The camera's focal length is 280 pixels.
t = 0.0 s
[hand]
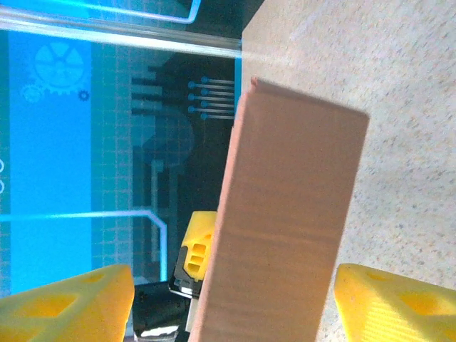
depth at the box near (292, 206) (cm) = 8.8
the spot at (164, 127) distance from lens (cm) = 82.3
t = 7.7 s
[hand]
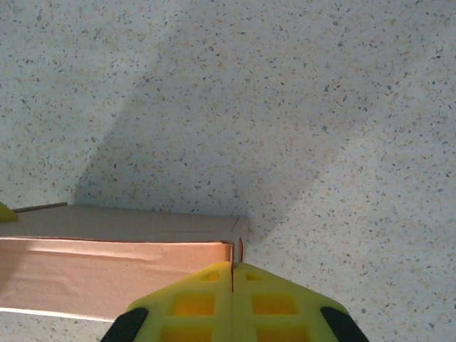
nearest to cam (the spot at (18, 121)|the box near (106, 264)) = box near (106, 264)
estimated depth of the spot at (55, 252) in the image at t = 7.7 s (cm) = 12.2
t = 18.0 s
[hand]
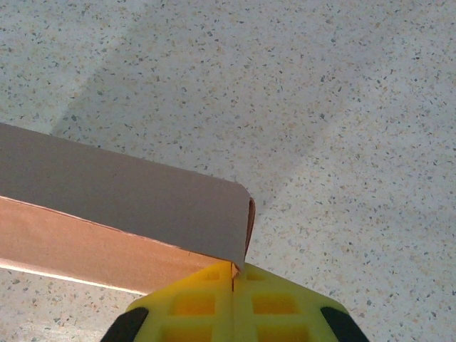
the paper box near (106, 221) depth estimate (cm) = 8.5
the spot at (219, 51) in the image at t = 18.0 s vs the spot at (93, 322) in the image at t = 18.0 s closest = spot at (93, 322) in the image at t = 18.0 s
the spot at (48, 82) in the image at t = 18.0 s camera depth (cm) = 20.8
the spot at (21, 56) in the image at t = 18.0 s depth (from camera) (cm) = 21.0
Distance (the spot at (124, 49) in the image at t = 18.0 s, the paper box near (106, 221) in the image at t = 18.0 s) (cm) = 17.9
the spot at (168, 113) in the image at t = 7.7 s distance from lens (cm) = 22.9
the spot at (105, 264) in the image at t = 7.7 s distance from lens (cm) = 11.9
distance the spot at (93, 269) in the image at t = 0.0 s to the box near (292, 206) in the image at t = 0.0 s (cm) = 83.5
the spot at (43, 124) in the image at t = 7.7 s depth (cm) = 23.7
